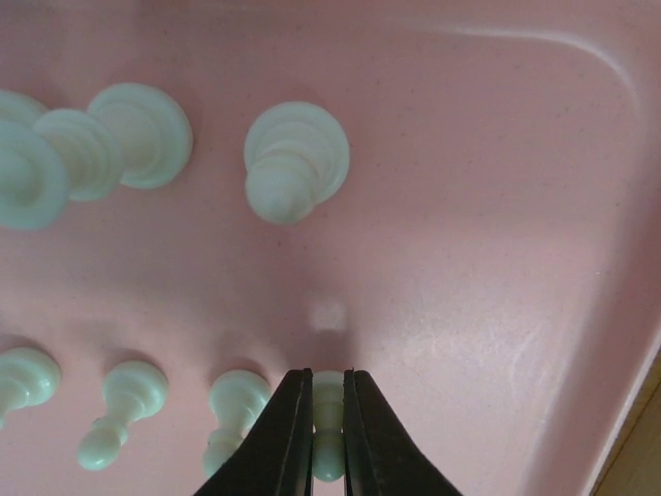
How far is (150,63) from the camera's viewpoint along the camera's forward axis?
0.074 m

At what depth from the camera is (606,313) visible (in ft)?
0.299

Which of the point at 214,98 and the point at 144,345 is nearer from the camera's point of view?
the point at 214,98

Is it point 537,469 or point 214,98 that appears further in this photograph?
point 537,469

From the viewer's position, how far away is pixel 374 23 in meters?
0.071

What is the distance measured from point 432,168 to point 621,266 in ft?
0.156

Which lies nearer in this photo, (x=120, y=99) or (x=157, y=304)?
(x=120, y=99)

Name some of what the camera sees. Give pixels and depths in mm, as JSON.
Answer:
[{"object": "tray", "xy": [465, 258], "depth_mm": 89}, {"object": "small white pawn", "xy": [327, 428], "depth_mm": 85}]

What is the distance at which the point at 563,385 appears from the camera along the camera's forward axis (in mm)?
101

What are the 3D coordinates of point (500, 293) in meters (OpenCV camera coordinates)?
(0.040, 0.010, 0.092)

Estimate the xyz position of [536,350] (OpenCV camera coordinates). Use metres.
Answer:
(0.052, 0.025, 0.098)

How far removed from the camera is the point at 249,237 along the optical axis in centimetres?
8.8

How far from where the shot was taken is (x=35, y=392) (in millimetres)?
98

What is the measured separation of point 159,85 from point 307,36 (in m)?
0.029

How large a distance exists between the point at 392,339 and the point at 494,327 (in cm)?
2.4

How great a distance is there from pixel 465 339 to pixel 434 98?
56mm

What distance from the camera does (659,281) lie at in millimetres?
81

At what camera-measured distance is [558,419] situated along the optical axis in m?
0.104
